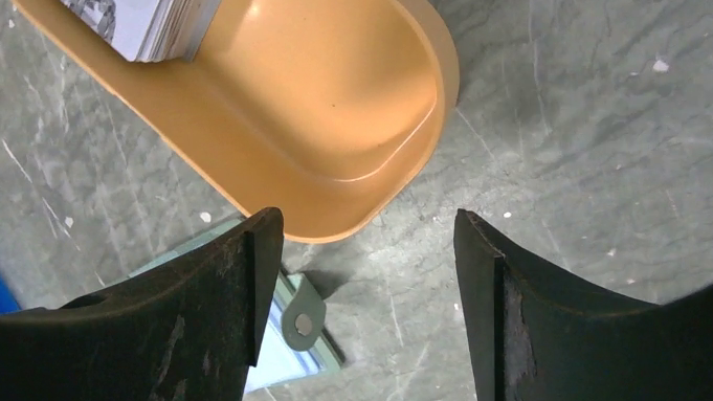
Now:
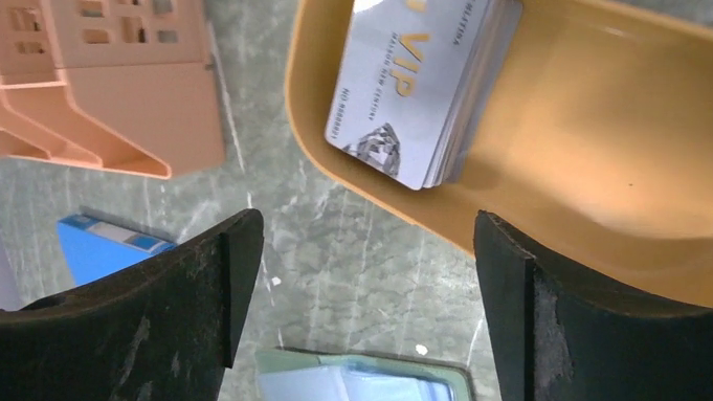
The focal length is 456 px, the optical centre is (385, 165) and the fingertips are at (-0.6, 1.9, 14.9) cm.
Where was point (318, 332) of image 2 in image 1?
[126, 254]
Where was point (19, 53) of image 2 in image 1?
out of view
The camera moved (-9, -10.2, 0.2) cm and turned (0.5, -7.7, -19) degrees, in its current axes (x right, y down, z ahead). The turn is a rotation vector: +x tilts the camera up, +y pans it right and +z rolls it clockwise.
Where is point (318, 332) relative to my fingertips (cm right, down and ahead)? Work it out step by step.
In image 1: (126, 254)
Lens distortion: small
Without the rotation = (126, 254) rotated by (-0.5, 7.7, 19) degrees = (187, 178)
Parallax in y = 178 - 332 = -154 px
Pixels from centre = 178 - 165 = 13 px
Depth = (focal length * move down - pixels from centre * move ahead) / parallax = (456 * (-10.2) - 13 * 0.2) / (-154) = (-4651.2 - 2.6) / (-154) = -4653.8 / (-154) = 30.2 cm
Right of the camera = (x - centre x) * depth / focal length = (318 - 385) * 30.2 / 456 = -4.4 cm
Down from the camera = (y - centre y) * depth / focal length = (332 - 165) * 30.2 / 456 = 11.1 cm
From the fingertips = (right, down, depth) - fingertips = (-4.4, 11.1, 30.2) - (-0.6, 1.9, 14.9) = (-3.8, 9.2, 15.3) cm
Is that point where the fingertips would close? no
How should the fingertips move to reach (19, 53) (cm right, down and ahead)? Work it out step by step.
In image 1: out of view, so can't triangulate
Depth by eye: about 27.4 cm
Right of the camera: about -22.3 cm
Down from the camera: about -6.8 cm
From the fingertips = (right, down, depth) - fingertips = (-22.3, -6.8, 27.4) - (-0.6, 1.9, 14.9) = (-21.7, -8.7, 12.5) cm
Is that point where the fingertips would close? no
